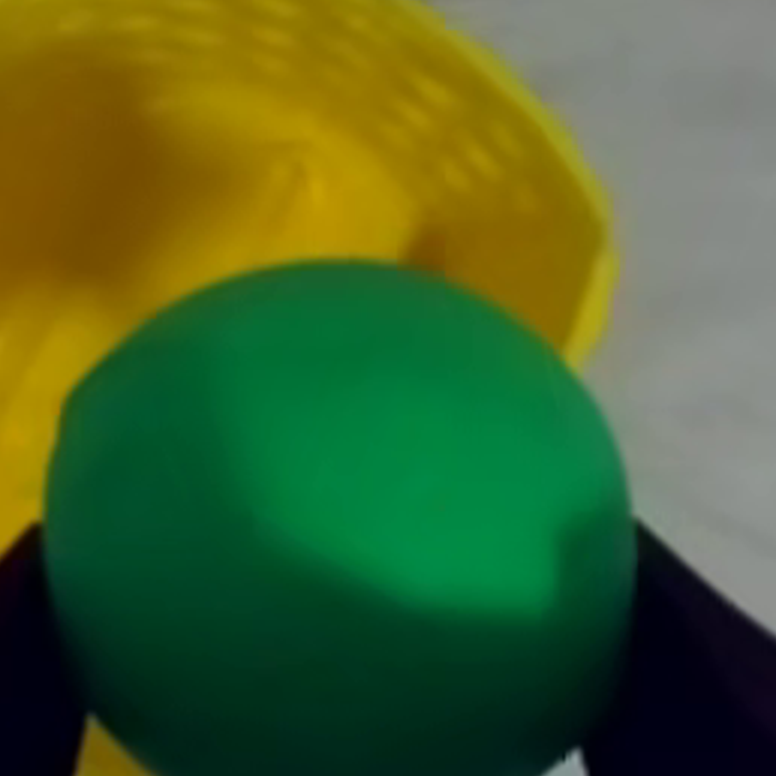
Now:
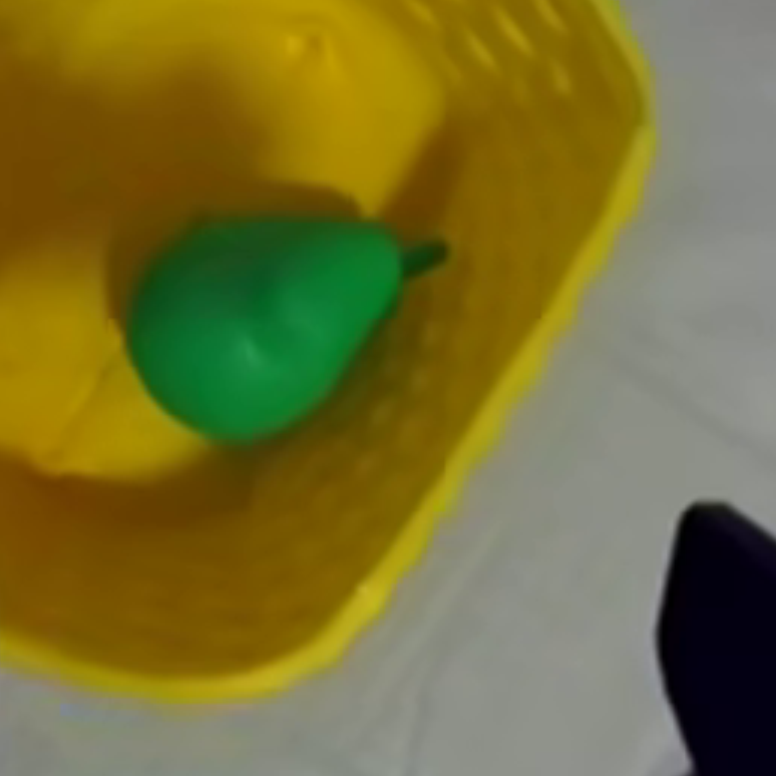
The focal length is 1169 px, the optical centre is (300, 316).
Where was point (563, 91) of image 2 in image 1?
[531, 215]
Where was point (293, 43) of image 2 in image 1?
[279, 168]
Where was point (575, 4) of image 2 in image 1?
[536, 136]
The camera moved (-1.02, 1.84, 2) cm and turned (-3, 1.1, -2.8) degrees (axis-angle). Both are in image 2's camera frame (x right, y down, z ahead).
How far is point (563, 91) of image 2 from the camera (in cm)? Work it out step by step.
Match in image 1: (531, 215)
Lens distortion: too large to triangulate
Depth by eye ≈ 31.5 cm
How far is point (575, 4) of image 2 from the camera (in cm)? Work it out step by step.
Match in image 1: (536, 136)
Lens distortion: too large to triangulate
Depth by eye ≈ 28.8 cm
